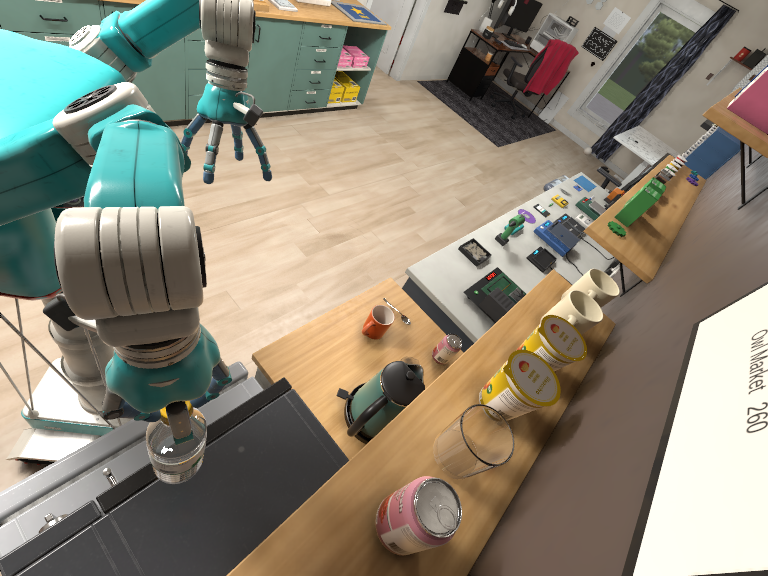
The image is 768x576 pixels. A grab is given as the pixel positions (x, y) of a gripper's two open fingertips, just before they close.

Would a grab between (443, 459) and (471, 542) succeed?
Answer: No

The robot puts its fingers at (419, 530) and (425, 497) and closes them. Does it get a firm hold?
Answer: No

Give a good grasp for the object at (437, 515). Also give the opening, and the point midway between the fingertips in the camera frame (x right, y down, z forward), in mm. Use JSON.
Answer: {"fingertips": [[407, 472], [439, 559]], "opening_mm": 87, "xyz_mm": [42, 246, 415]}

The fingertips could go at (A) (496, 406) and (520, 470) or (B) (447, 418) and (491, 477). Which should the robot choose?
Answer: B

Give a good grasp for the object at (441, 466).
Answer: [[457, 410], [495, 473]]

